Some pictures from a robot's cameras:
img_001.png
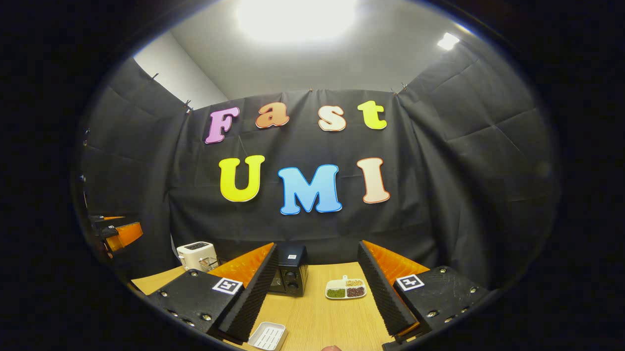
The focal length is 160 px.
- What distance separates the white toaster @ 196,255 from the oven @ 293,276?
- 50.7cm.
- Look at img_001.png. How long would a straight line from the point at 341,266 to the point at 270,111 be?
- 115.2cm.
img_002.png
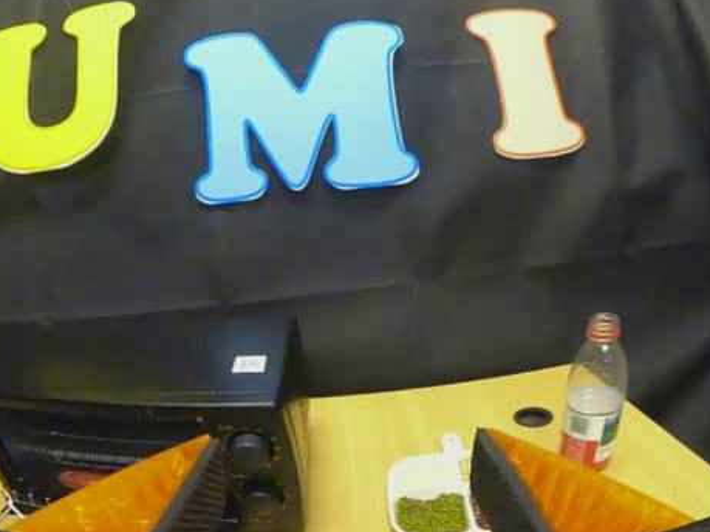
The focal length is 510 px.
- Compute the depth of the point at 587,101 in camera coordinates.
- 69.3cm.
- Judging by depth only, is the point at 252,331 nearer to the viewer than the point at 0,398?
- Nope.
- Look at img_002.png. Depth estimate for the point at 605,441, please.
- 41.3cm.
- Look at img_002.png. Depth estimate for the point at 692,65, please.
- 65.9cm.
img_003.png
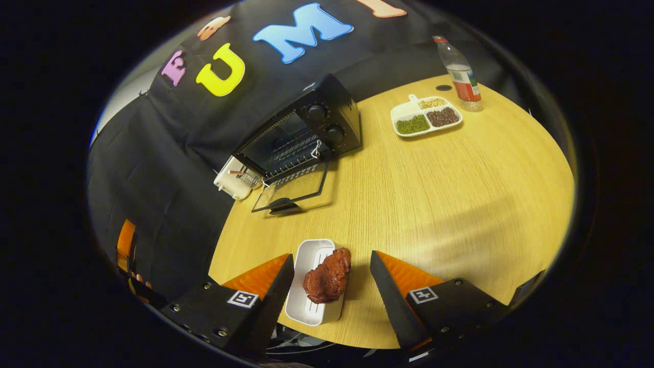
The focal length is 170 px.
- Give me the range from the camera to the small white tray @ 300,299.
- 19.6cm.
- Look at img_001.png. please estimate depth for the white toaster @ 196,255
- 52.7cm.
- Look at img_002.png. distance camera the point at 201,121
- 68.3cm.
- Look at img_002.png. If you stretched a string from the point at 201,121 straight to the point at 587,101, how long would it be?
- 60.0cm.
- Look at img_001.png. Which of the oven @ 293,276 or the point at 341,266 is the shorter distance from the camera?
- The oven @ 293,276.
